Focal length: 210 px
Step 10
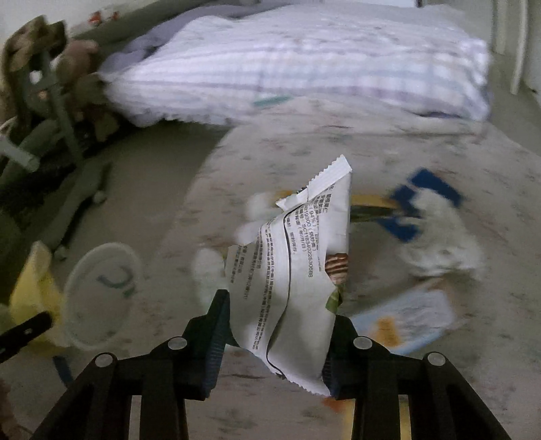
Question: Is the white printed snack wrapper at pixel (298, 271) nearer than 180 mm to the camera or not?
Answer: yep

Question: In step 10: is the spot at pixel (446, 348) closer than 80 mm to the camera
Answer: nope

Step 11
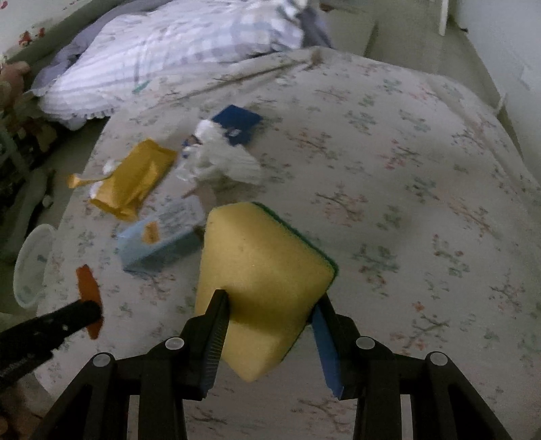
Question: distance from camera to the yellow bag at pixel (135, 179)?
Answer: 263 mm

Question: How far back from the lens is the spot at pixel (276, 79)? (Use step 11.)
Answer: 329 mm

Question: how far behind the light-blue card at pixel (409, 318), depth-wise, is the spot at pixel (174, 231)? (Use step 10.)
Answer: 161 mm

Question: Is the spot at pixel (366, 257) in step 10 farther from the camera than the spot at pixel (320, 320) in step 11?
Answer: yep

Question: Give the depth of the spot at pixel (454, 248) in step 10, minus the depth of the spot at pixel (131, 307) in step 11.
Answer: -64 mm

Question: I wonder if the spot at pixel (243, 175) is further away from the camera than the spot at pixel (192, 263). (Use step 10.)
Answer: yep

